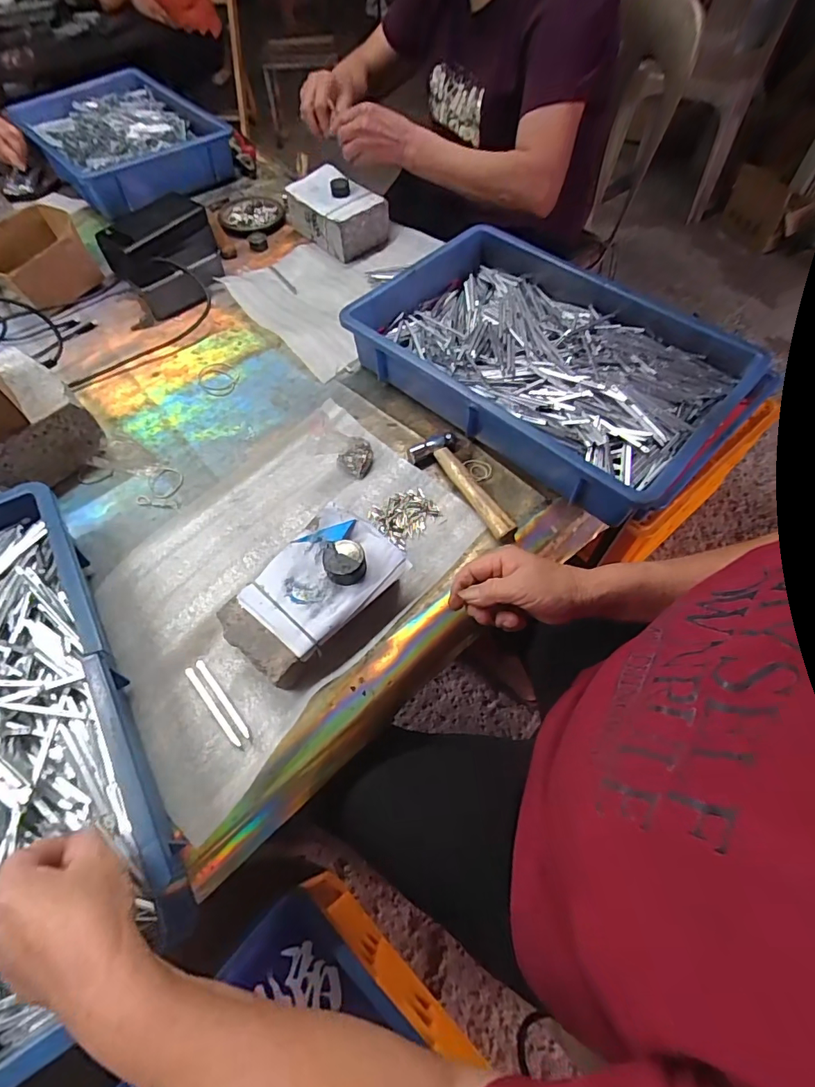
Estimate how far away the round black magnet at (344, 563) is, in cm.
45.5
